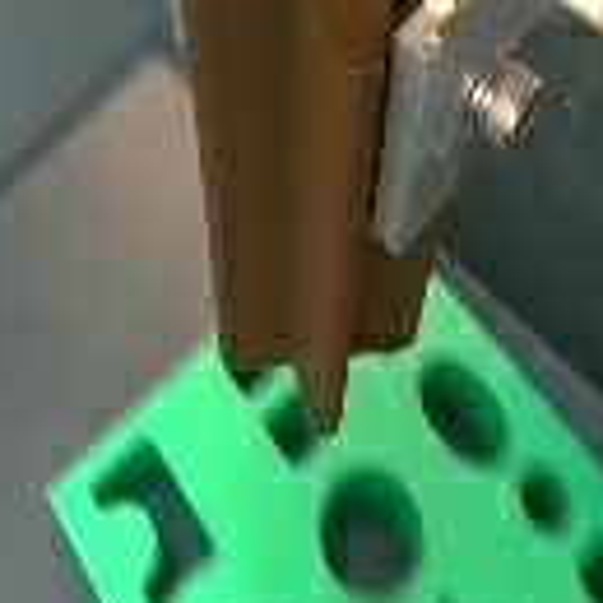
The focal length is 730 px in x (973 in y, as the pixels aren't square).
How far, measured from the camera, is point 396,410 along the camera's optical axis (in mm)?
394

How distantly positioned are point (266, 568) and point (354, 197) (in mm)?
259

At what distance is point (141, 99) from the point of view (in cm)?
54.9

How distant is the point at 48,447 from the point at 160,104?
22.0 centimetres

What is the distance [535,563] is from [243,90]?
11.67 inches

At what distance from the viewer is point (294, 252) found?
15.5 centimetres

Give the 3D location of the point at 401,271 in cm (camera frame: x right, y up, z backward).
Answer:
(2.2, 0.5, -16.0)

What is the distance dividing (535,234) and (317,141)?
1.119ft

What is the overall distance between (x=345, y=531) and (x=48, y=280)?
0.232 m

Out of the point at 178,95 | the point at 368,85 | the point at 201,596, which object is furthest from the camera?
the point at 178,95

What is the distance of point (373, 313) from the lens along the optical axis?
6.68 inches

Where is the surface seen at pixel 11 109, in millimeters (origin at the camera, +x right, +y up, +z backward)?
(-213, 106, -516)

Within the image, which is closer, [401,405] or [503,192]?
[401,405]

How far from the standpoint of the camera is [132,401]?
447mm

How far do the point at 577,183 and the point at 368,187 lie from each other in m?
0.311

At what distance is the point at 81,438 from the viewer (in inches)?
17.12

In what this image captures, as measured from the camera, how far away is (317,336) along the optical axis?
0.161 m

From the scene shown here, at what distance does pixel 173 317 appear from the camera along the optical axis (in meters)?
0.473

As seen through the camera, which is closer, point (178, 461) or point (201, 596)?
point (201, 596)

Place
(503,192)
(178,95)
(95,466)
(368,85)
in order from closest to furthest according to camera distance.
1. (368,85)
2. (95,466)
3. (503,192)
4. (178,95)

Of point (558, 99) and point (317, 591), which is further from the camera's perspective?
point (558, 99)

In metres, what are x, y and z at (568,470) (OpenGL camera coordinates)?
(0.137, -0.065, -0.384)

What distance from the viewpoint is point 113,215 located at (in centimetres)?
50.4
